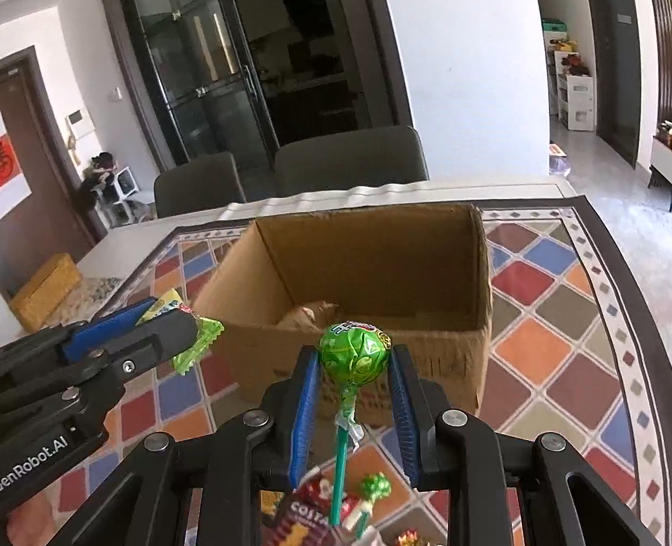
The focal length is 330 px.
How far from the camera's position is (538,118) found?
1092 millimetres

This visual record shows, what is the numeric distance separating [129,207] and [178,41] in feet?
3.645

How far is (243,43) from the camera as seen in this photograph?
4.289 feet

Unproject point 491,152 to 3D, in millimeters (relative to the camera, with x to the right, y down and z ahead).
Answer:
(665, -518, 1261)

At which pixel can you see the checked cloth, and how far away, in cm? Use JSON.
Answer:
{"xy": [555, 325], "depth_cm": 31.5}

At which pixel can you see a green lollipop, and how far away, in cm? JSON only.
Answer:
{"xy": [354, 344], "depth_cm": 11.3}

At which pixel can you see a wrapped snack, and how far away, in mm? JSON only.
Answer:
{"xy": [308, 315], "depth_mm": 370}

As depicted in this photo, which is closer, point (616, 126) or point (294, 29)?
point (616, 126)

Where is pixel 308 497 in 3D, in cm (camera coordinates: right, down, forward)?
(-2.6, 19.3, 24.1)

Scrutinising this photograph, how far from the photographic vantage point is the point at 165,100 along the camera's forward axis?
1.626 meters

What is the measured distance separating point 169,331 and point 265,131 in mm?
1680

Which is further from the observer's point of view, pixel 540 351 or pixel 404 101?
pixel 404 101

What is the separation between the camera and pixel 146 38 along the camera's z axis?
53.83 inches

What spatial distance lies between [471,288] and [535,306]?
0.101 meters

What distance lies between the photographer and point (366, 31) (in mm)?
1194

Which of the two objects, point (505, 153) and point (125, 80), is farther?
point (125, 80)

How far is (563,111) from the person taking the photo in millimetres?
2625

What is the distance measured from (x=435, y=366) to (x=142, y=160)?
2.249 metres

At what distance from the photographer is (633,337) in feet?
0.848

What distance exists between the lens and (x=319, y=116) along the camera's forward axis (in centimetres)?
326.4
